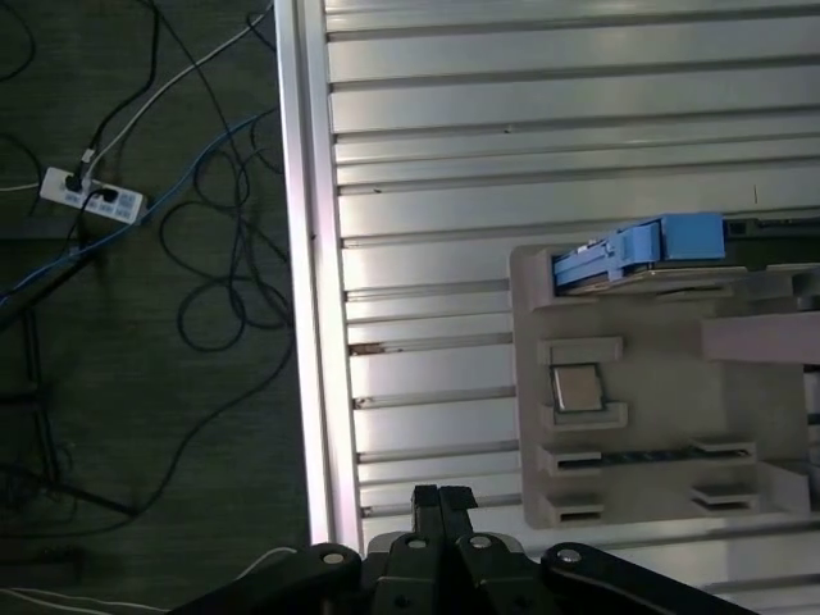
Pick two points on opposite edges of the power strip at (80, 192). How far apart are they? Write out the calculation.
Real size ≈ 24.1 cm
Opposite edges: (43, 181), (140, 210)
Size in pixels = √((140 - 43)² + (210 - 181)²) = 101 px
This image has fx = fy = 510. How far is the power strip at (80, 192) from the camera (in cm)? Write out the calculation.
Depth = focal length · real size / size in pixels = 510 · 24.1 / 101 = 121.7 cm
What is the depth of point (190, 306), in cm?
120.3
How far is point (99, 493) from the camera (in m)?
1.18
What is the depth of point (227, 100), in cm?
121.9
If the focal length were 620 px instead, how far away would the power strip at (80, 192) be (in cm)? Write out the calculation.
Depth = focal length · real size / size in pixels = 620 · 24.1 / 101 = 147.9 cm
